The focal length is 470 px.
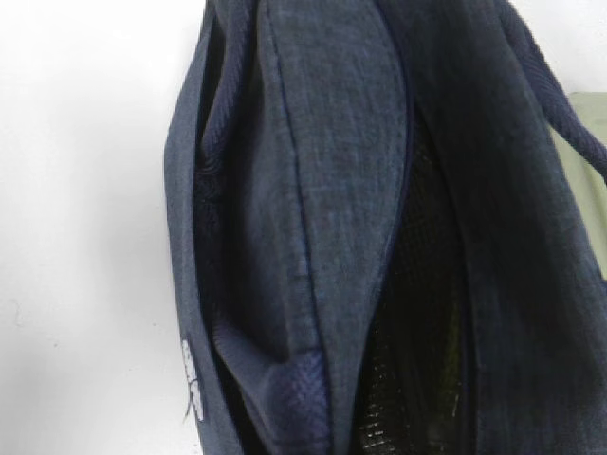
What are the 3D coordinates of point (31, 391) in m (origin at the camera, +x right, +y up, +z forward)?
(-0.160, -0.105, 0.276)

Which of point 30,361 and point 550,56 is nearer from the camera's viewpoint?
point 30,361

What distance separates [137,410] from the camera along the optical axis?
0.919 ft

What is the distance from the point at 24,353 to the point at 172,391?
0.297 ft

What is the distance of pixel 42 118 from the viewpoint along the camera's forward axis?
1.049ft

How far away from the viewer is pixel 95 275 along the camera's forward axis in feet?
0.975

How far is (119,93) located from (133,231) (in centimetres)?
10.1

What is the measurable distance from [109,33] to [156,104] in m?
0.066

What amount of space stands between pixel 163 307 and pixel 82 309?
49 millimetres

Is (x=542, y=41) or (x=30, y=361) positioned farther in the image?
(x=542, y=41)

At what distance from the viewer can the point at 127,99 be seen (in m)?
0.330

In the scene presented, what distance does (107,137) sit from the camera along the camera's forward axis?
1.054ft

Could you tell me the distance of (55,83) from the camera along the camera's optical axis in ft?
1.073

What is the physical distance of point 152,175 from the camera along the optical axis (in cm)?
31.8

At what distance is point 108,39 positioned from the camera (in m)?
0.341

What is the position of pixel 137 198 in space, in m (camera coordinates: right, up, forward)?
(-0.111, 0.009, 0.313)

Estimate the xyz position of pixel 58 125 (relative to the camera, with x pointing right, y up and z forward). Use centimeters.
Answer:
(-16.7, 5.9, 32.0)

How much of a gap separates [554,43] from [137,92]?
13.47 inches

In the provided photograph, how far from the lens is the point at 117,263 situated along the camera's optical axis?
0.987 ft

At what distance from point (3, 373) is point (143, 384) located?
0.081 meters

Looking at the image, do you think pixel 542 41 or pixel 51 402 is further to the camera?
pixel 542 41
